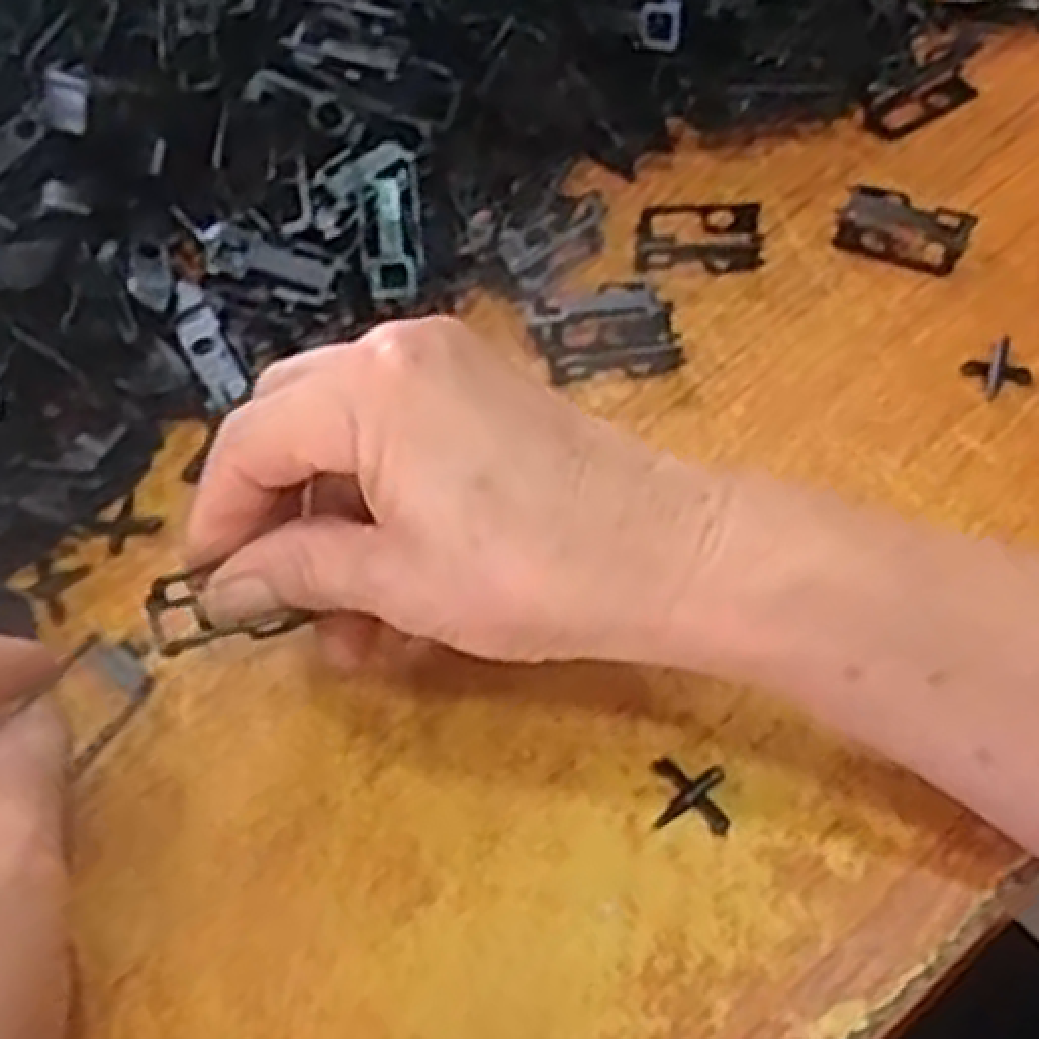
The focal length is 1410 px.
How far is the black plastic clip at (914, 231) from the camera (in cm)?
43.2
